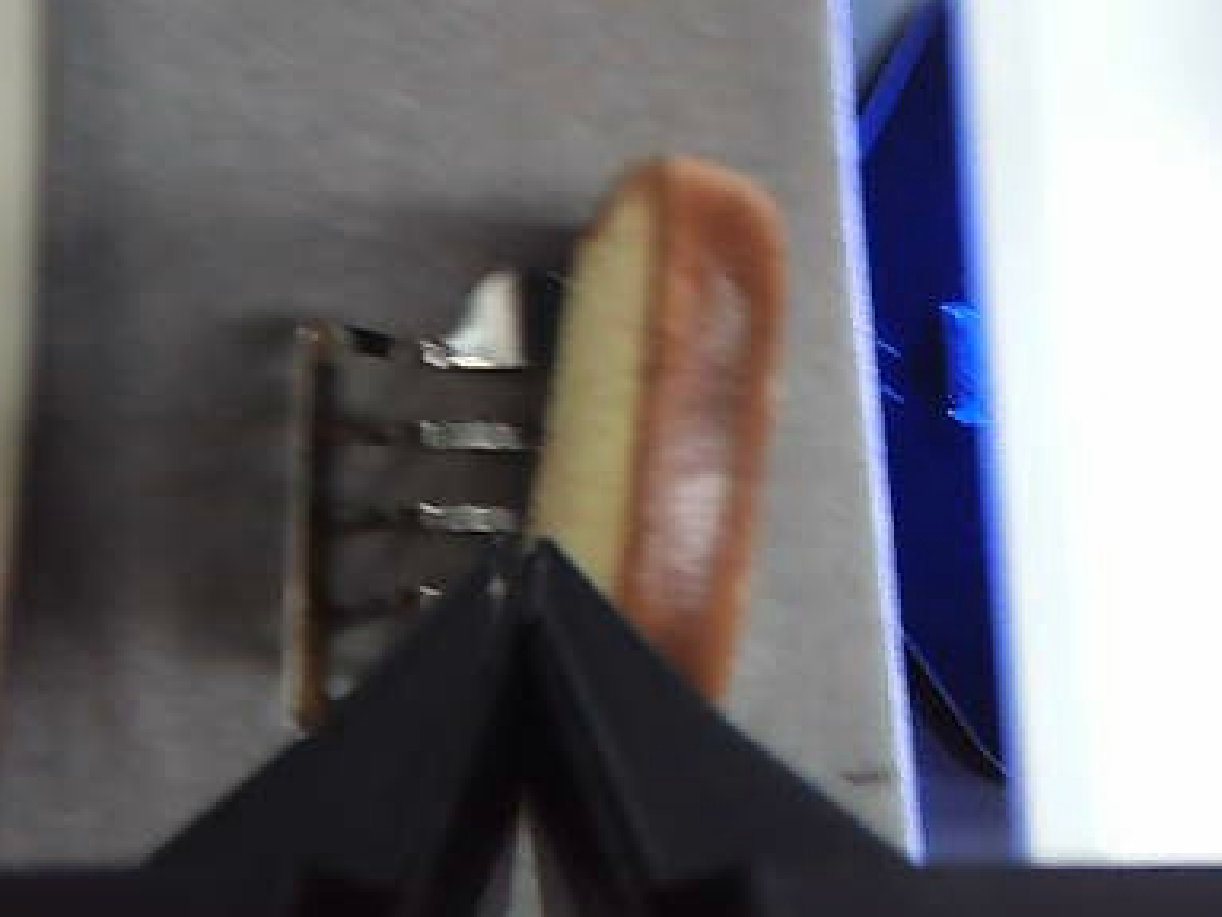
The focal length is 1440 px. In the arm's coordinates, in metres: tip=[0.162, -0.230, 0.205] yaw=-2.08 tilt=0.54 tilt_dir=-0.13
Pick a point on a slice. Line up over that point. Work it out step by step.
Slice: at (647, 482)
Spot straight below the gripper: (624, 560)
Offset right in the picture ~ 0.003 m
Offset up in the picture ~ 0.011 m
Picture right, in the arm's axes = (cos(yaw), sin(yaw)) = (cos(-2.08), sin(-2.08)) = (-0.487, -0.873)
Picture up, in the arm's axes = (-sin(yaw), cos(yaw)) = (0.873, -0.487)
Move = offset right * picture right + offset up * picture up = 0.003 * (-0.487, -0.873) + 0.011 * (0.873, -0.487) = (0.008, -0.008) m
Target = tip + move = (0.162, -0.230) + (0.008, -0.008) = (0.170, -0.238) m
Length of the move = sqrt(0.008**2 + (-0.008)**2) = 0.011 m
Lined up already (within 0.02 m)? 0.011 < 0.02, so yes
